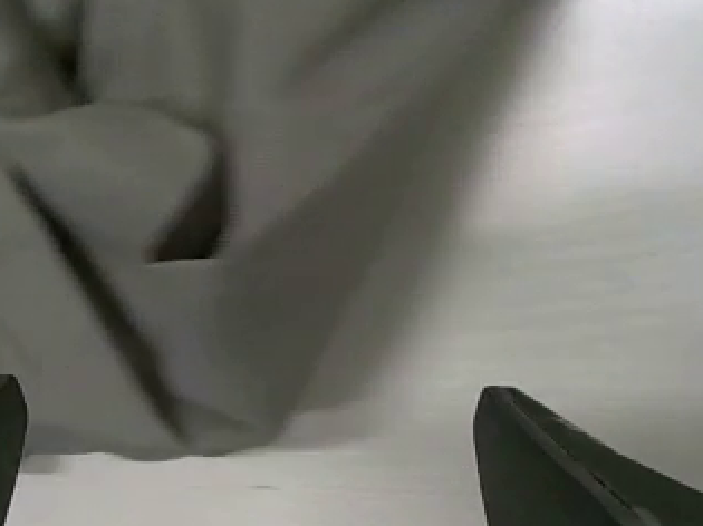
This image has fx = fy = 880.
Q1. So how far away from us is point (309,192) in this picture?
1. 25 centimetres 2. 13 centimetres
A1. 1

Q2. Could you estimate how far point (454,277) is from the camera?
1. 44 centimetres 2. 26 centimetres
A2. 2

Q3. Which is at a greater distance from the camera, the garment at pixel (128,47) or point (677,7)?
1. point (677,7) 2. the garment at pixel (128,47)
A3. 2

Q4. What's the depth to point (264,92)?
1. 12 centimetres 2. 6 centimetres 3. 53 centimetres 4. 26 centimetres
A4. 4

Q5. So how far away from us is point (596,128) in this picture?
1. 24 centimetres 2. 15 centimetres
A5. 1

Q6. Find the distance between point (579,353) and the camera.
1. 25 centimetres 2. 3 centimetres 3. 6 centimetres 4. 12 centimetres
A6. 1

Q7. how far away is point (590,81) from the camera in this shot
1. 45 centimetres 2. 7 centimetres 3. 13 centimetres 4. 24 centimetres
A7. 4

